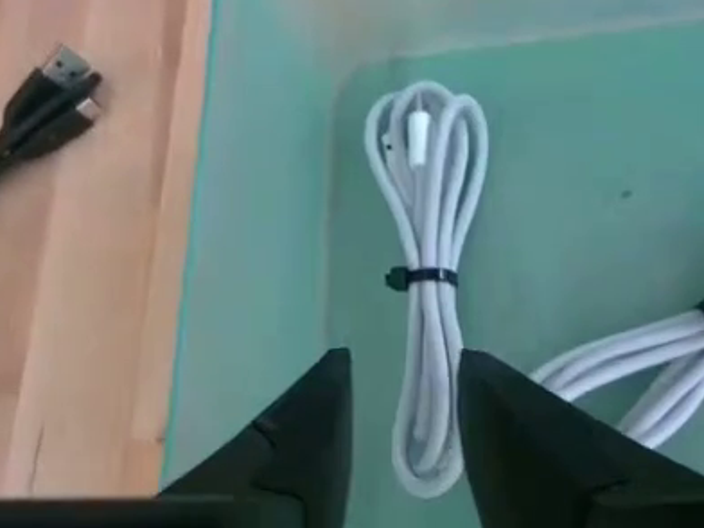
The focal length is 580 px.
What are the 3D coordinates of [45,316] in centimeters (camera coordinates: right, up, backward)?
(-10.8, -1.9, -20.7)

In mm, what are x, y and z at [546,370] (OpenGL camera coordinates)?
(49, -27, -147)

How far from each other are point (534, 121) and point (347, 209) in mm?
63

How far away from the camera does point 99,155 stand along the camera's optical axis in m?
0.22

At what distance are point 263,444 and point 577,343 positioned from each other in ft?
0.37

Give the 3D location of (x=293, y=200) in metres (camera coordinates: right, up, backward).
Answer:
(-0.019, 0.021, -0.192)

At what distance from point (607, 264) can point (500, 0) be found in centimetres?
8.9

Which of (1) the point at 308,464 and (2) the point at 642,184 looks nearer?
(1) the point at 308,464

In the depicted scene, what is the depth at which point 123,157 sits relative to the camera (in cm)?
21.7

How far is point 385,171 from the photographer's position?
0.17 m

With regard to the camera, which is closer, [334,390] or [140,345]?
[334,390]

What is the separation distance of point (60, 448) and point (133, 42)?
15.3 centimetres

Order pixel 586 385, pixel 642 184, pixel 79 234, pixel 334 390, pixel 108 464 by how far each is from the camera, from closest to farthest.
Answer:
pixel 334 390
pixel 586 385
pixel 642 184
pixel 108 464
pixel 79 234

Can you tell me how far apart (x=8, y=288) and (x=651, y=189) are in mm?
218

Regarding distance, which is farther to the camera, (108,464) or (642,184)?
(108,464)

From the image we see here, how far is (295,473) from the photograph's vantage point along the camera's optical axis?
63mm

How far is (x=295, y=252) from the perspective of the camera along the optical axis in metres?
0.19

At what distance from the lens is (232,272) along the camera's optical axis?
0.627ft

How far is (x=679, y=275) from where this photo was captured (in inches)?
6.10

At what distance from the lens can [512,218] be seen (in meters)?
0.17

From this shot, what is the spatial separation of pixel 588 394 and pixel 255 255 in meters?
0.11

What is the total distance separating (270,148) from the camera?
19.5 cm

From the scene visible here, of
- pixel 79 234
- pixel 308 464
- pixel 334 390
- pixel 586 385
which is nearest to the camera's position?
pixel 308 464
